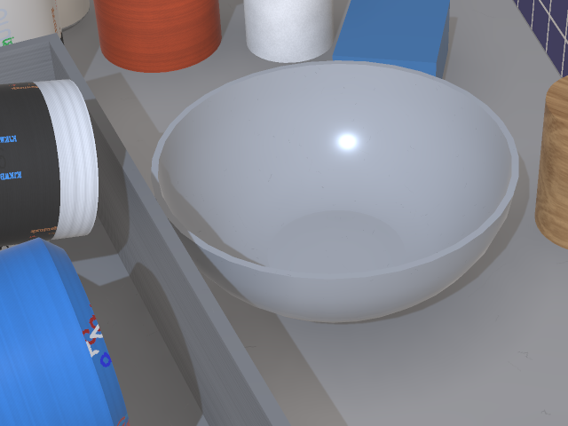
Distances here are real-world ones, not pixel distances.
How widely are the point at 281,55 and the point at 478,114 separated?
0.557 ft

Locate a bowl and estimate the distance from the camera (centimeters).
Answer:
(335, 187), 63.8 centimeters

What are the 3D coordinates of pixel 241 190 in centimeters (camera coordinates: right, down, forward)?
(-2.0, -1.1, 62.6)

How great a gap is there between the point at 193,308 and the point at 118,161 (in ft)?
0.28

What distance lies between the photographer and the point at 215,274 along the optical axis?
538mm

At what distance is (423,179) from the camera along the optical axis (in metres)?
0.62

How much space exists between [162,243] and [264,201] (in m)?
0.13

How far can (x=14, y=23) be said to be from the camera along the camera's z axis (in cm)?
65.3

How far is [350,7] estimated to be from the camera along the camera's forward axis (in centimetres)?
72.3

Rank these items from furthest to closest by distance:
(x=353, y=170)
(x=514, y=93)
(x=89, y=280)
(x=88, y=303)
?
(x=514, y=93) > (x=353, y=170) > (x=89, y=280) > (x=88, y=303)

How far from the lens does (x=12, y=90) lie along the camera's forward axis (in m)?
0.51

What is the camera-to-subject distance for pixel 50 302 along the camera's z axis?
417mm

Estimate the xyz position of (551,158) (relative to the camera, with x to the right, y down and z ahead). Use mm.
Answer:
(118, -24, 587)

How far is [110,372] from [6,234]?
4.37 inches

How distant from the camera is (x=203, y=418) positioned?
1.741 feet

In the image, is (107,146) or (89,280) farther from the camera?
(89,280)

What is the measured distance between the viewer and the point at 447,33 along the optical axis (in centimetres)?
73.0

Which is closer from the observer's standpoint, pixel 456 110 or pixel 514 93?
pixel 456 110
